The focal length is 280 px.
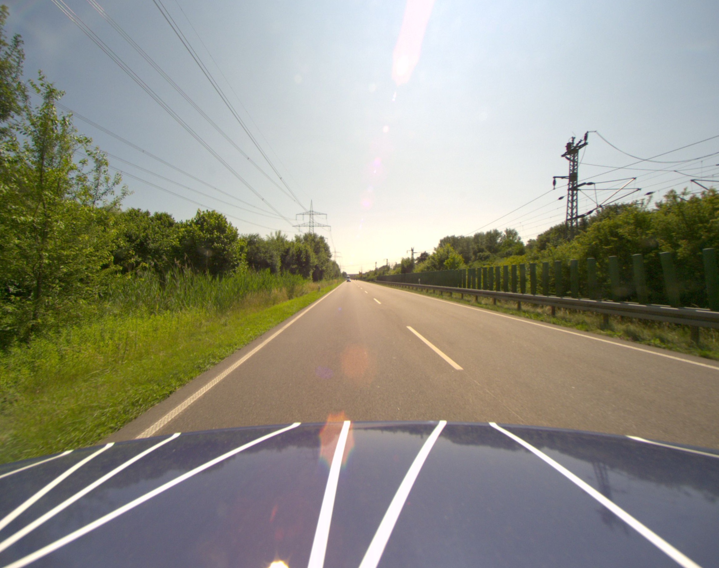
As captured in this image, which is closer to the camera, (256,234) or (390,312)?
(390,312)

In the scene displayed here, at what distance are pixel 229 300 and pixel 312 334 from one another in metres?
5.00

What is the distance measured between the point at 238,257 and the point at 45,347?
443 inches

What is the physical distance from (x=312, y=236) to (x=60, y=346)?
177 ft

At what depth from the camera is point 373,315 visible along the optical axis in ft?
39.6

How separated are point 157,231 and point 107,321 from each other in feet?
55.1

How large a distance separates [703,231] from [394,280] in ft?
120

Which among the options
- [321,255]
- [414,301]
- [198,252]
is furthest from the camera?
[321,255]

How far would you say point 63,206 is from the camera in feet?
24.1

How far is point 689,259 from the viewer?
8.47 meters

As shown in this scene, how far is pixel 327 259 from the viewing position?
6143 cm

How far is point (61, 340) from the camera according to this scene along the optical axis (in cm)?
678

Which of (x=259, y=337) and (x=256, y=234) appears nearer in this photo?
(x=259, y=337)

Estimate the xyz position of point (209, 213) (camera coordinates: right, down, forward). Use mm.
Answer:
(-9096, -4274, 16632)

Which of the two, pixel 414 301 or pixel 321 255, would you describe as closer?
pixel 414 301

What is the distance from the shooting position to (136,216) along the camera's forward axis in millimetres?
26729

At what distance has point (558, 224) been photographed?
2349 inches

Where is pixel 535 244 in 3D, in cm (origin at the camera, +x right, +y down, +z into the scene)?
(4442, -1000, 7402)

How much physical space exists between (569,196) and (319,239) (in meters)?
44.0

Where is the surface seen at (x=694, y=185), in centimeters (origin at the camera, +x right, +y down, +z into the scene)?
(2375, -705, 2124)

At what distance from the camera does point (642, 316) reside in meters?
6.77

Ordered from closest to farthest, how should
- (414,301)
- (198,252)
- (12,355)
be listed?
(12,355), (198,252), (414,301)

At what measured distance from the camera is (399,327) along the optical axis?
30.6ft
